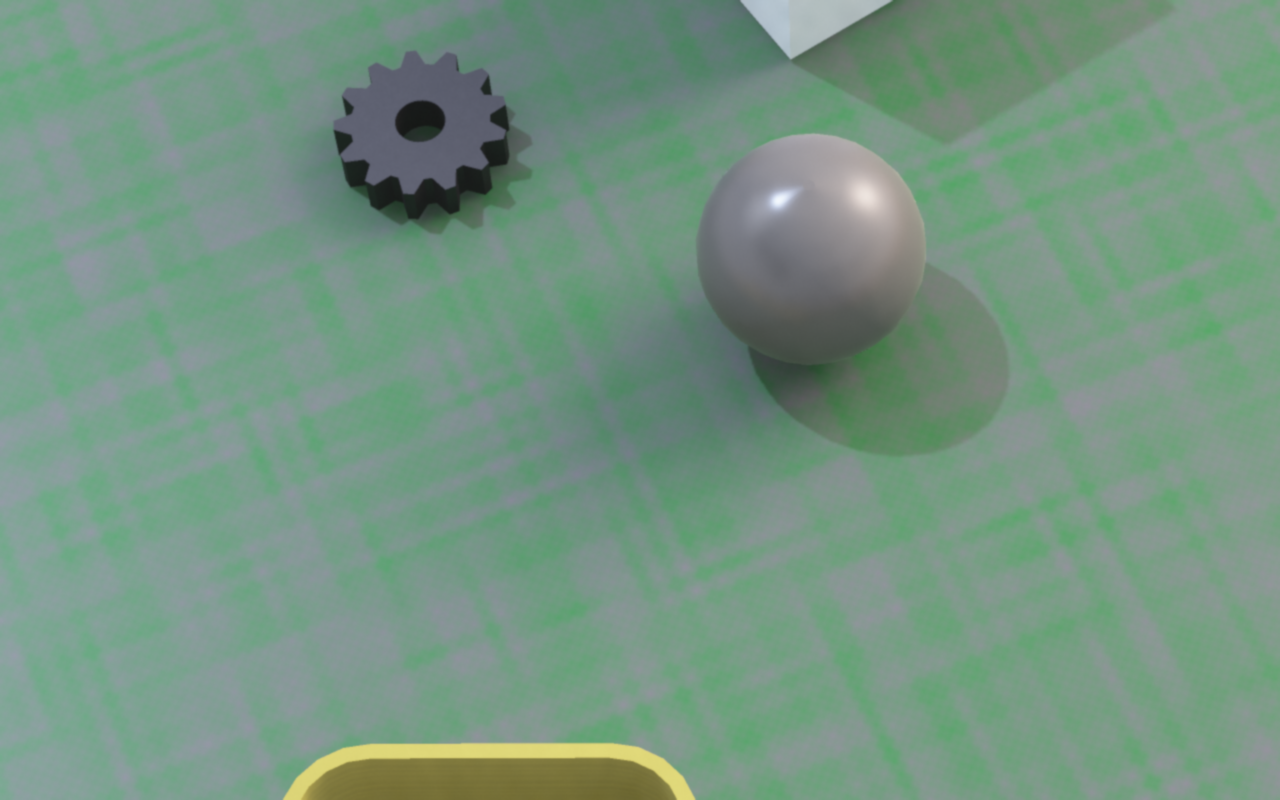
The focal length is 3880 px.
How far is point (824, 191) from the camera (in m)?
0.702
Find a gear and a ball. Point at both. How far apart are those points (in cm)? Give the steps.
Gear: at (434, 159), depth ~ 75.1 cm
Ball: at (810, 249), depth ~ 70.0 cm
Offset in the image plane ~ 7.3 cm
Depth offset = 75.1 - 70.0 = 5.1 cm
Distance = sqrt(offset in the image plane**2 + depth offset**2) = sqrt(7.3**2 + 5.1**2) = 8.9 cm
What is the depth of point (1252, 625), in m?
0.700
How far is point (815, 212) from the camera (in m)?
0.700
